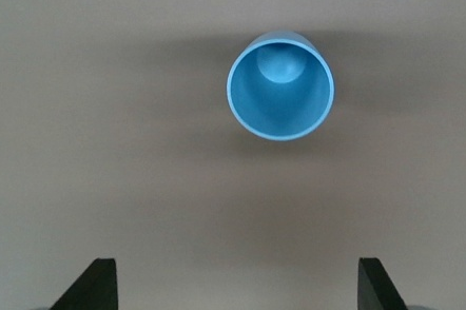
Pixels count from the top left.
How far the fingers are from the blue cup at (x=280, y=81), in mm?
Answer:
256
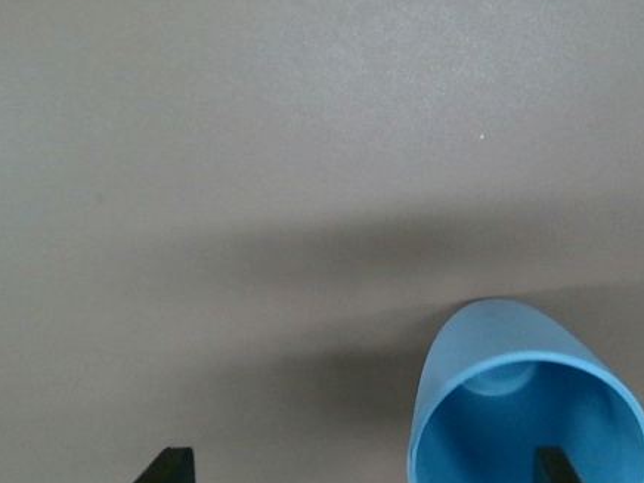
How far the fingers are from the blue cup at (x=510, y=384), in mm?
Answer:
137
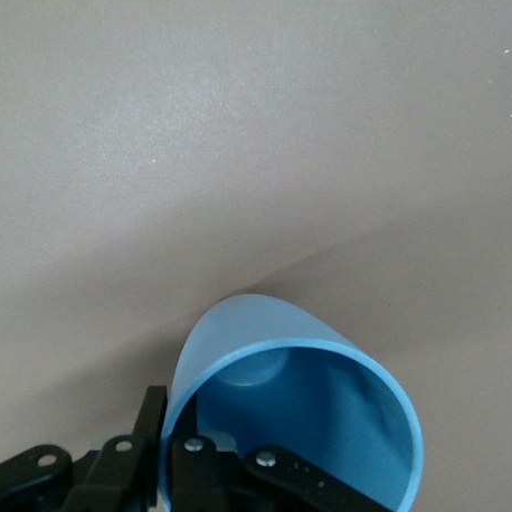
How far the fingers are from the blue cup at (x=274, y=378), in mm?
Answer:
78
